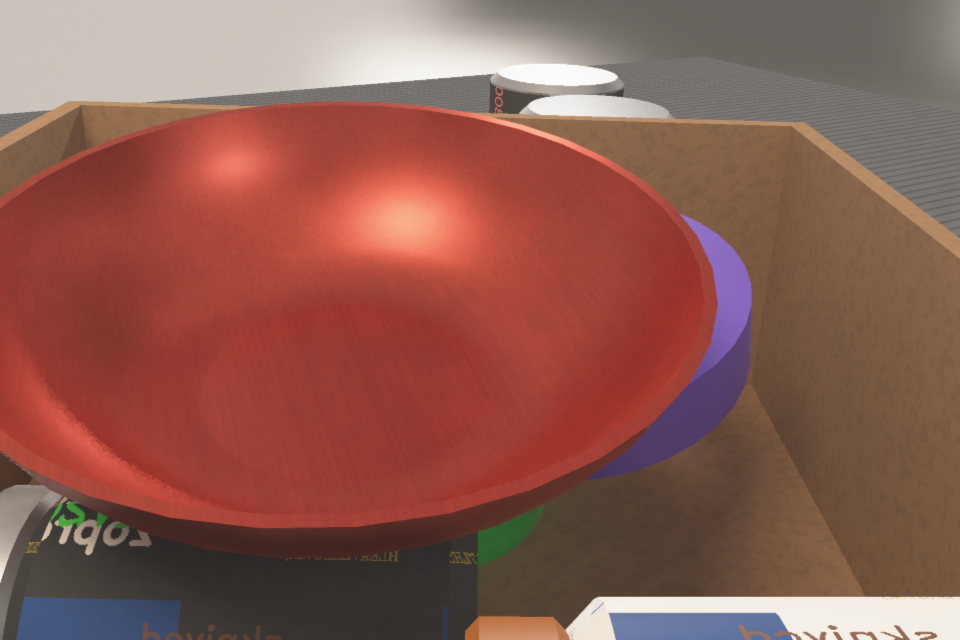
Q1. What's the z-distance of the bowl at column 338, row 325 from the camera? A rough figure will do.
A1. In this image, the depth of the bowl at column 338, row 325 is roughly 28 centimeters.

Q2. what depth is the spot at column 87, row 335 at
A rough figure will do.
A2. The distance between the lens and the spot at column 87, row 335 is 25 centimeters.

Q3. Distance to the spot at column 865, row 539 exceeds distance to the spot at column 233, row 505 by how much? A rough figure will do.
A3. Along the depth axis, the spot at column 865, row 539 lies beyond the spot at column 233, row 505 by 10 centimeters.

